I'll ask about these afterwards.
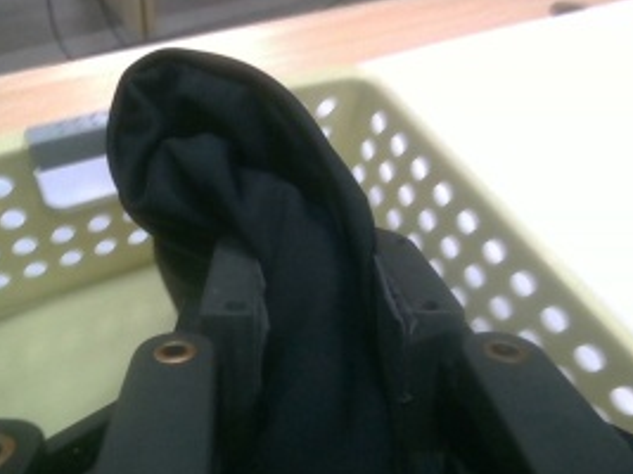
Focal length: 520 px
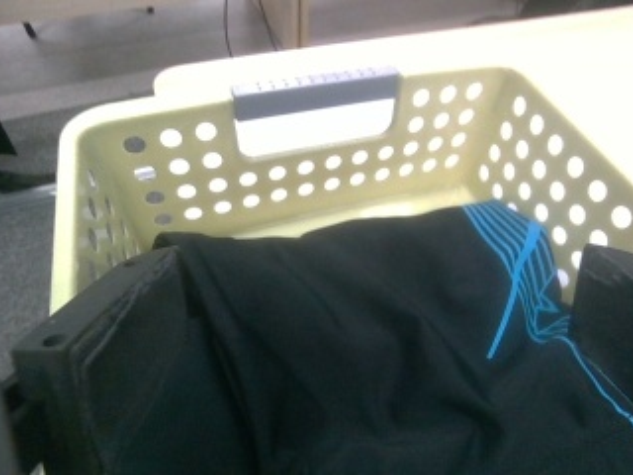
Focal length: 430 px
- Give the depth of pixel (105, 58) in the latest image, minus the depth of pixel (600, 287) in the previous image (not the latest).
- 110.5 cm
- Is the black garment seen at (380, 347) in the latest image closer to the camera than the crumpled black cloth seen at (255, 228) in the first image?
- No
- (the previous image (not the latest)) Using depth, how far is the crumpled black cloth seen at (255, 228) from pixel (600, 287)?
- Roughly 24.7 cm
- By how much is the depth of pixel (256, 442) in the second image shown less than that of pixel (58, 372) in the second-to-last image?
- 5.7 cm
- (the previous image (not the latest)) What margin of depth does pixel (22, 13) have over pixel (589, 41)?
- Roughly 90.3 cm
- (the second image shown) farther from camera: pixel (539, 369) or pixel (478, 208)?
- Pixel (478, 208)
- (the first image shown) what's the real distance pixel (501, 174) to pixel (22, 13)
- Roughly 150.5 cm
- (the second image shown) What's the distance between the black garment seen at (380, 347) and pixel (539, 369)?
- Roughly 6.2 cm
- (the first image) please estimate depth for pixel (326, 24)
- Roughly 43.9 cm
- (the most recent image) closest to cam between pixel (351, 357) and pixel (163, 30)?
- Pixel (351, 357)
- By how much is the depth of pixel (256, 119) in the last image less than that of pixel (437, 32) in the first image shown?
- 26.8 cm
